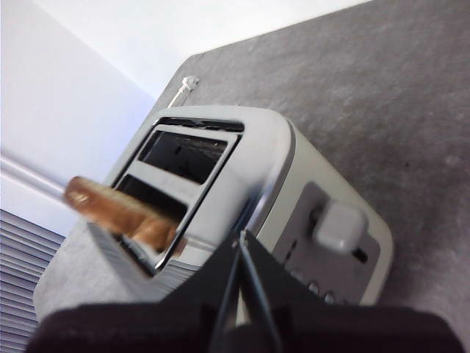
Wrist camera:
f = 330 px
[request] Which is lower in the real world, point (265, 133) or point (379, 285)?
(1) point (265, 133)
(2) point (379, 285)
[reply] (2)
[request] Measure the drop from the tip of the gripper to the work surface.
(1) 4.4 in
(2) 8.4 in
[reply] (2)
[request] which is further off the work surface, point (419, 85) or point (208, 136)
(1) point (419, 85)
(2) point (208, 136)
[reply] (2)
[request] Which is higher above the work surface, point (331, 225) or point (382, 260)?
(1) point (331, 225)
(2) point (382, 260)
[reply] (1)
